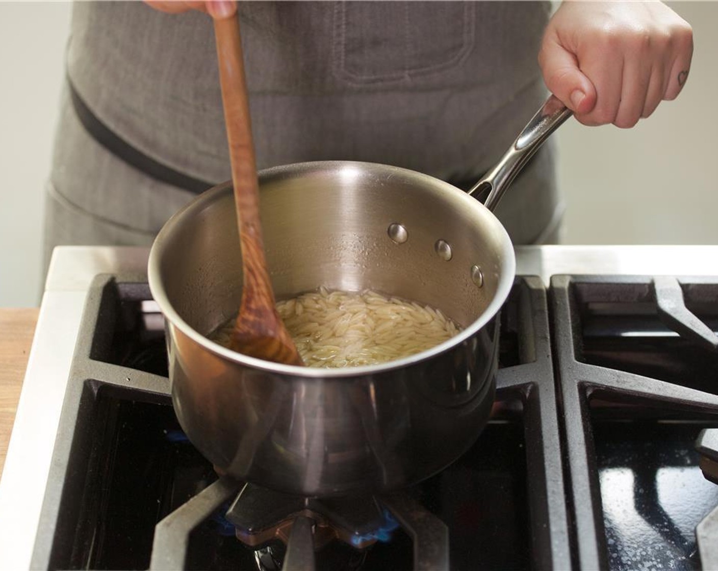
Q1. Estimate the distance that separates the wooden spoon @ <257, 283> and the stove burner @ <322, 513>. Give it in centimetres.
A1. ~13.2 centimeters.

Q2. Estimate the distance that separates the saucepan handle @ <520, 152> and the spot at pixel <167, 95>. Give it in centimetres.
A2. ~31.6 centimeters.

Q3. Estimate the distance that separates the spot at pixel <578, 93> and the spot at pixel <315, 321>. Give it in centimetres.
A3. ~22.4 centimeters.

